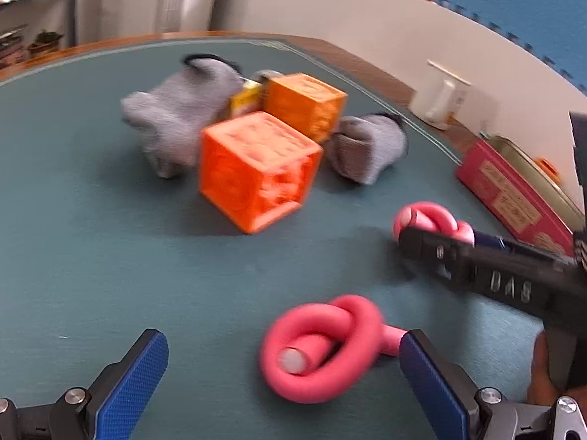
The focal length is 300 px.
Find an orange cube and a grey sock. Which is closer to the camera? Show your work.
Orange cube: pixel (257, 171), depth ~ 15.7 cm
Grey sock: pixel (365, 144), depth ~ 21.8 cm
Comparison: 15.7 < 21.8
Answer: orange cube
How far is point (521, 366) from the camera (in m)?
0.168
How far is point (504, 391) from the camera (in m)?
0.152
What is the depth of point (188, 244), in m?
0.178
